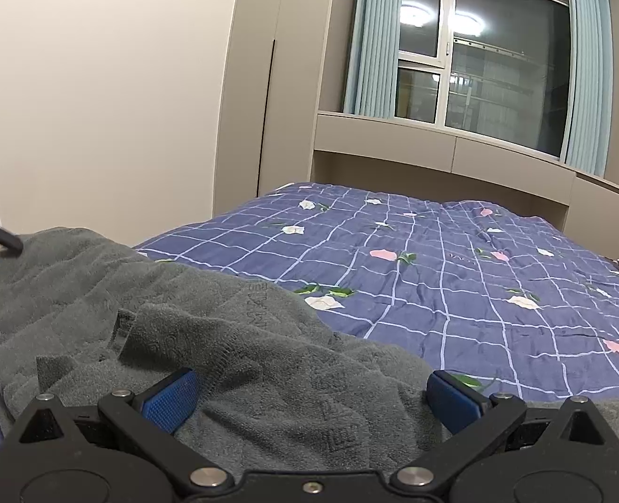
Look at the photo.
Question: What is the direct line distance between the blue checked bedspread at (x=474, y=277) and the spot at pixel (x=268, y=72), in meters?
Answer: 1.589m

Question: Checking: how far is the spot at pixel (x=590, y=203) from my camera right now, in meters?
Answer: 1.365m

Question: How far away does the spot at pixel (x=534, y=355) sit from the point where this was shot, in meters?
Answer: 0.279m

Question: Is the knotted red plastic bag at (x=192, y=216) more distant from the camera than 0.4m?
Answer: I can't find the knotted red plastic bag in this picture.

